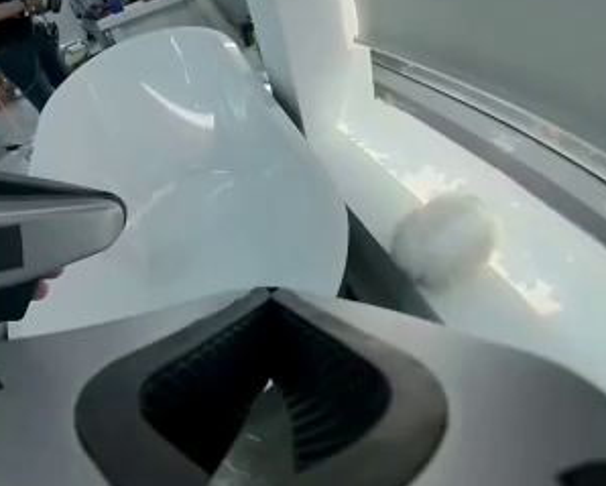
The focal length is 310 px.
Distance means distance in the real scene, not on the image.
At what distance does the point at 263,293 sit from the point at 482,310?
38.2 centimetres

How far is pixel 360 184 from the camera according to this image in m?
0.567

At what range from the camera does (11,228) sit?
87 mm

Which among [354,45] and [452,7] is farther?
[354,45]

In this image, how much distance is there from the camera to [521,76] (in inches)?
11.27

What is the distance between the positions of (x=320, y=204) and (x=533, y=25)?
1.139ft

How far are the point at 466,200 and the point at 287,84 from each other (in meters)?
0.431

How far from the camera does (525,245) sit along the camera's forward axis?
1.384ft

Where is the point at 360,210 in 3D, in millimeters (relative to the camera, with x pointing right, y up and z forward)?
(100, 54, 532)

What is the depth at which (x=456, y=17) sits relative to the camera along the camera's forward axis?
0.309 m

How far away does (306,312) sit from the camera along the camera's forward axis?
0.100 meters

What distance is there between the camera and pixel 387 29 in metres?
0.441

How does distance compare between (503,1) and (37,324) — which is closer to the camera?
(503,1)

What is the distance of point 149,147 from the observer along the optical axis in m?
0.926

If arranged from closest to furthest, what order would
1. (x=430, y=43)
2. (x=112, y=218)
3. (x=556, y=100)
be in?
(x=112, y=218), (x=556, y=100), (x=430, y=43)

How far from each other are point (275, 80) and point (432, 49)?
0.405 meters

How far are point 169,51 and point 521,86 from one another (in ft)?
3.412

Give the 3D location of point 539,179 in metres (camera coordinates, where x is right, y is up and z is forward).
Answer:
(0.388, 0.077, 0.438)

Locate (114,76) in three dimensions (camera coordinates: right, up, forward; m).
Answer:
(-0.679, 0.560, 0.857)

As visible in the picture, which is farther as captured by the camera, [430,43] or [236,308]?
[430,43]

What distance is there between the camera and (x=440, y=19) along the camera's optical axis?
33.3 centimetres

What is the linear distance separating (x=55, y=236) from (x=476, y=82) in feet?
1.524

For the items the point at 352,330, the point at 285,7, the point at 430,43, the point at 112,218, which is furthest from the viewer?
the point at 285,7
